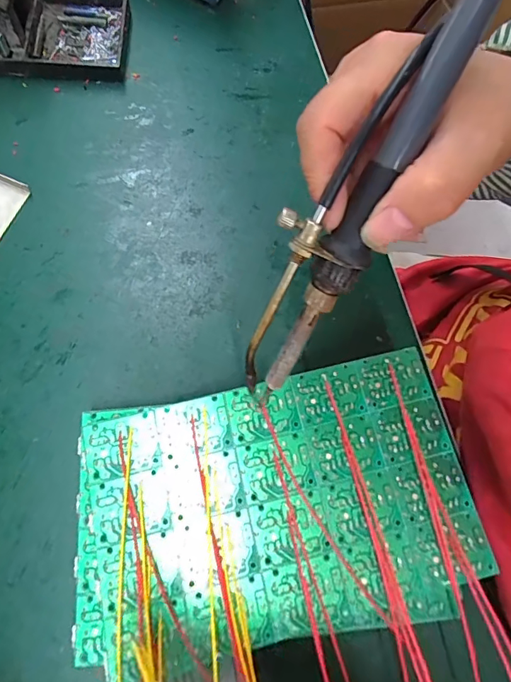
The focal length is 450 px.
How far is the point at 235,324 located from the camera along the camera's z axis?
11.38 inches

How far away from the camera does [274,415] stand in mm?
241

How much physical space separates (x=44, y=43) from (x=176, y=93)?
0.114 metres

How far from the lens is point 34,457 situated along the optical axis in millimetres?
263

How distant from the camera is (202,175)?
11.79 inches

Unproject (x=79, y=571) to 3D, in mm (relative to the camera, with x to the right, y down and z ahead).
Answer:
(-84, 102, 234)

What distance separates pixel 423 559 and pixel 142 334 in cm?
18.2

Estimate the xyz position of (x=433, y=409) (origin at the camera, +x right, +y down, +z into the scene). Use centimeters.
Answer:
(8.9, 3.0, 25.2)

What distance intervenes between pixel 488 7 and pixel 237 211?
0.624ft

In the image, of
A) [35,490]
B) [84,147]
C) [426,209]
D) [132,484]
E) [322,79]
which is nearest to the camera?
[426,209]

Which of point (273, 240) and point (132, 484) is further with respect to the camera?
point (273, 240)

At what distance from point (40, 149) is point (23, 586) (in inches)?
10.25

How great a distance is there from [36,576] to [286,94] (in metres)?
0.343

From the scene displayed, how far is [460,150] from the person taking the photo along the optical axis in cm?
15.5

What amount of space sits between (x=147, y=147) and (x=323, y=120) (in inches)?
7.36

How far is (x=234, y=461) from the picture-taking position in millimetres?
237

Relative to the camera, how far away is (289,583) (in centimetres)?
23.4

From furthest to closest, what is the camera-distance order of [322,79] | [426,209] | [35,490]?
[322,79]
[35,490]
[426,209]

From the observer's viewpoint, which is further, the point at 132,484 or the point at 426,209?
the point at 132,484

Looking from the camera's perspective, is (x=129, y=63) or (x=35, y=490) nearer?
(x=35, y=490)

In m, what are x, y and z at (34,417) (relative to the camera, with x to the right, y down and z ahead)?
(-0.129, 0.040, 0.266)

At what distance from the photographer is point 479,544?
0.245 meters

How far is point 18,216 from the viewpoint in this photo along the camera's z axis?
0.279 metres
